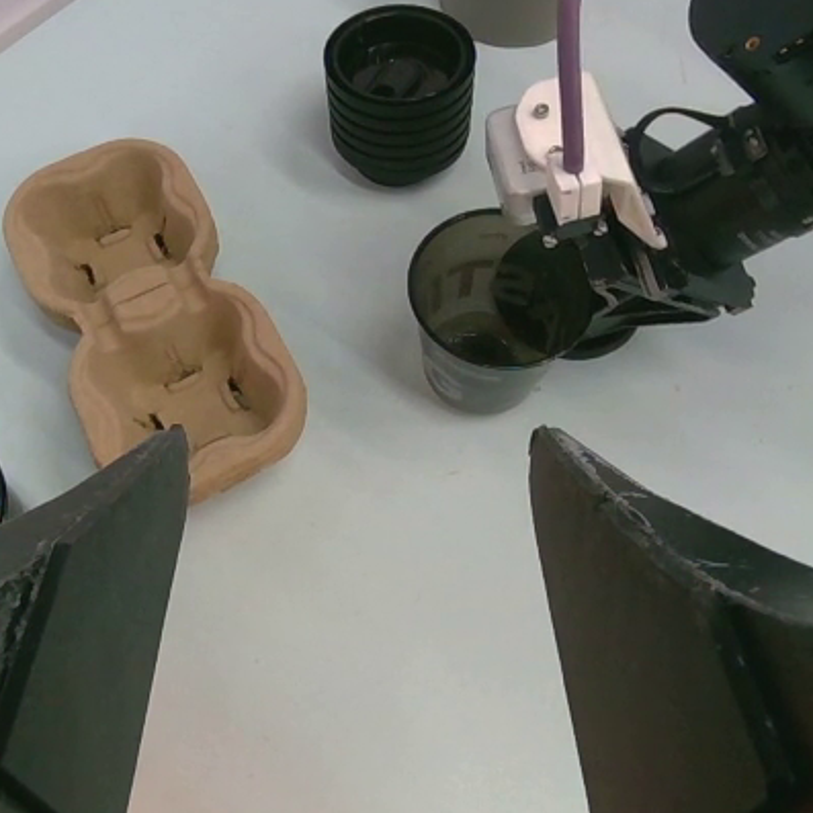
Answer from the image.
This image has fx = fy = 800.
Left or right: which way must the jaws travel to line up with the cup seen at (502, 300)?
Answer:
Right
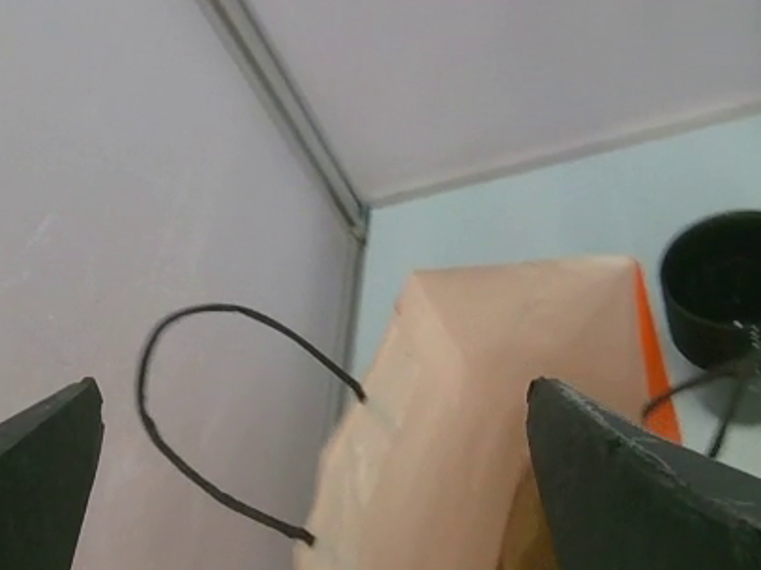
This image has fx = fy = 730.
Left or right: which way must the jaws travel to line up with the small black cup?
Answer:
Right
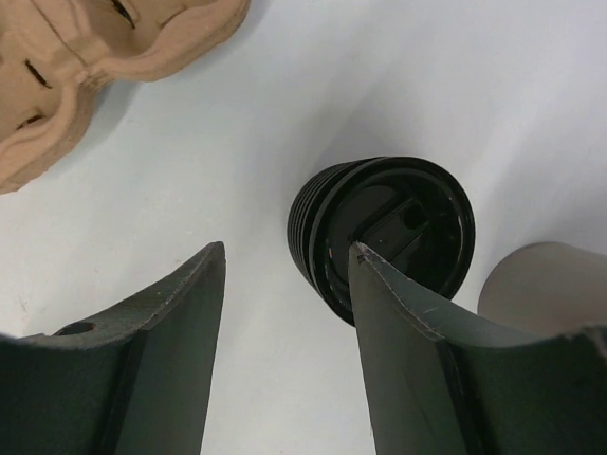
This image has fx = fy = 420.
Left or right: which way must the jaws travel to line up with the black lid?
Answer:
Right
